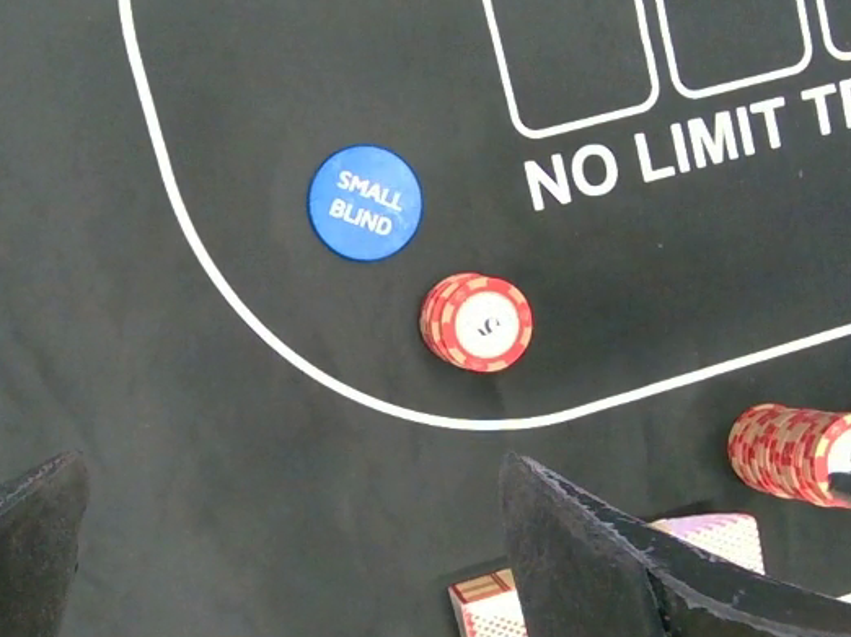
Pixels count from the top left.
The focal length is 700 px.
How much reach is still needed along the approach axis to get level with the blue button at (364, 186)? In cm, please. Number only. 17.1
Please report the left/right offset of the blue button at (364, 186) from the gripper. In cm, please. 2.3 right
